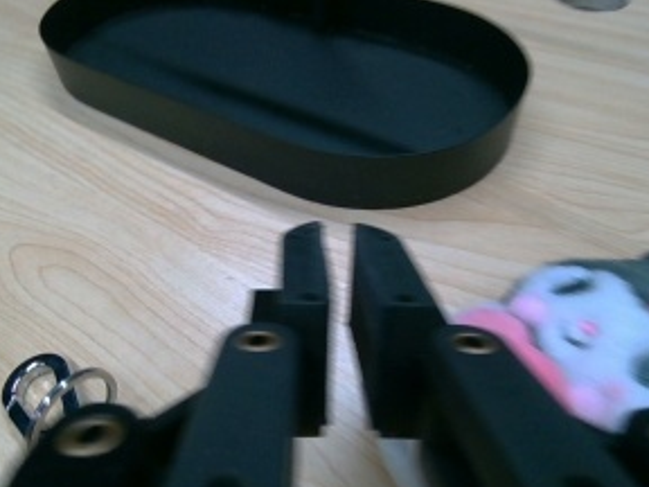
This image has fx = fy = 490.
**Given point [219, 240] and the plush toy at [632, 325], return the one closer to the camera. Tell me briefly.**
The plush toy at [632, 325], it seems.

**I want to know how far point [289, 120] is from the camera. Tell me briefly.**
Close to 10.4 inches.

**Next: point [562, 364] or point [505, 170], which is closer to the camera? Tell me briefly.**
Point [562, 364] is nearer.

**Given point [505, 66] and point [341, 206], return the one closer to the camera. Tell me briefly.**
Point [341, 206] is closest.

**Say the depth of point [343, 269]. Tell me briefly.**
7.8 inches or so.

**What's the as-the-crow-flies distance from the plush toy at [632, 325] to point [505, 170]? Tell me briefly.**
4.8 inches

